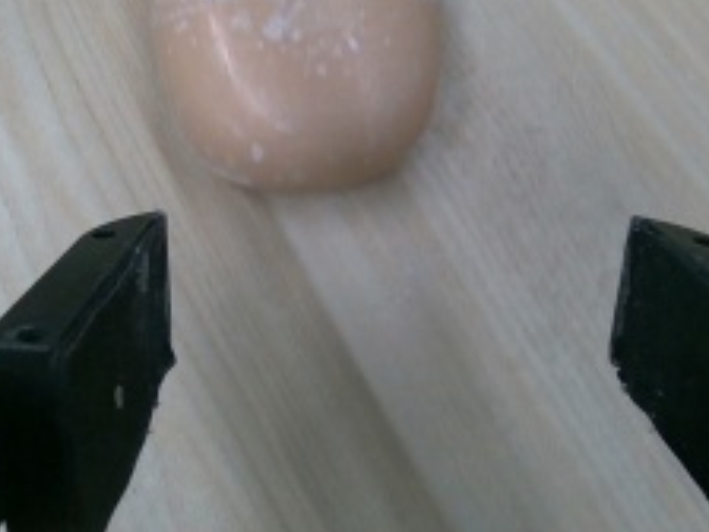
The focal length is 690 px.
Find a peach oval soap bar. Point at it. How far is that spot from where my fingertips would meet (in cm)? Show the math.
Where the fingertips would meet: at (379, 245), depth ≈ 11.2 cm
Peach oval soap bar: at (295, 14), depth ≈ 12.5 cm
Forward = object depth - fingertip depth = 12.5 - 11.2 = 1.3 cm
Right of the fingertips ≈ -1.4 cm
Down from the fingertips ≈ -4.1 cm
Distance = √(forward² + right² + down²) = √(1.3² + (-1.4)² + (-4.1)²) = 4.5 cm
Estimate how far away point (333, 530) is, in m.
0.134
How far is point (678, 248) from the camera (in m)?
0.084
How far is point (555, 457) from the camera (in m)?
0.138
